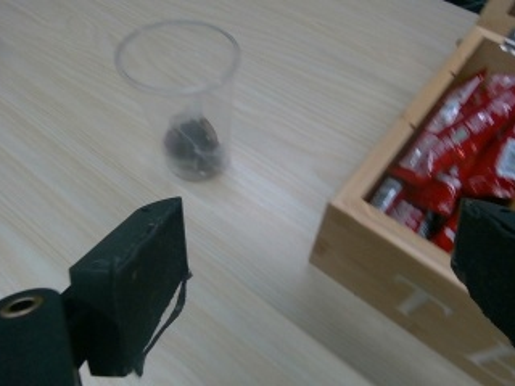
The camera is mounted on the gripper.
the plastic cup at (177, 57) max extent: 10 cm
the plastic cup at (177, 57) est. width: 6 cm
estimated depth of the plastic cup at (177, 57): 24 cm
